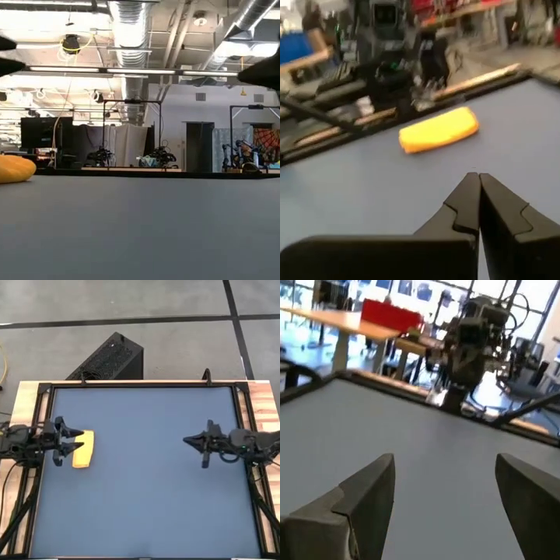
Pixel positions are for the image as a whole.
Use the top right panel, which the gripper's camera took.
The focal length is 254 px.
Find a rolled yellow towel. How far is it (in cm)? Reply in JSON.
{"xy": [439, 129], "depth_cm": 55.5}
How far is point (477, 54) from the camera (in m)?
4.611
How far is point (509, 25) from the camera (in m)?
4.286
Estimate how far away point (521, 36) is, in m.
4.482
